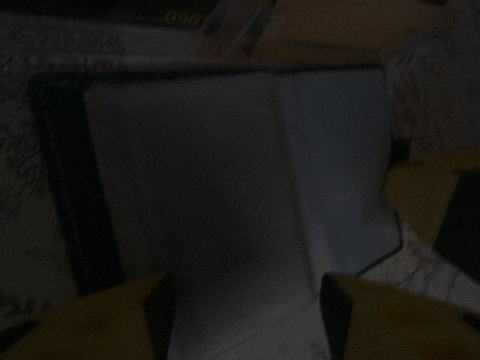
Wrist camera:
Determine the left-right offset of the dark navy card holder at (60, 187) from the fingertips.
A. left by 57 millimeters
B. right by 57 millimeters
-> A
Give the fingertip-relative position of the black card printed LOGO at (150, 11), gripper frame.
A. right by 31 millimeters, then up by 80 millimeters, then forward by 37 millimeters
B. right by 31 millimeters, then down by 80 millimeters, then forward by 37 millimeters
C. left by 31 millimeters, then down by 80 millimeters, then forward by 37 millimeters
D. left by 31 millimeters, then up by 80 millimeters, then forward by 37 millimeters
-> D
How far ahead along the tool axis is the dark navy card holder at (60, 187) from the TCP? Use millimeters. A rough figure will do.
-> 8 millimeters
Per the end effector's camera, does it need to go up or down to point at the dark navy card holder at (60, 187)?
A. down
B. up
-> B
